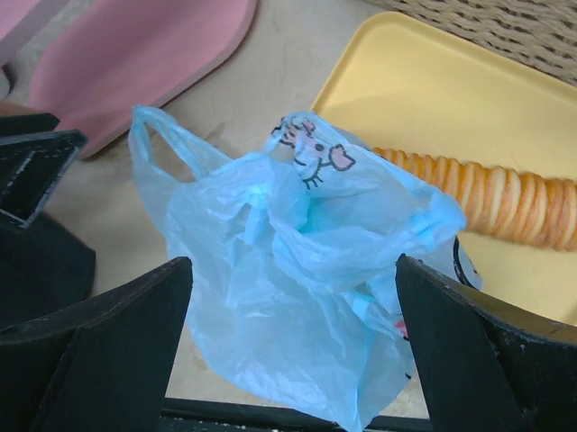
### Splitting the image down the middle, would the left piece hold less or more of the basket at (534,33) than the right piece?
Less

### To centre the basket at (534,33) by trimming the frame, which side should I trim, right or left?
Left

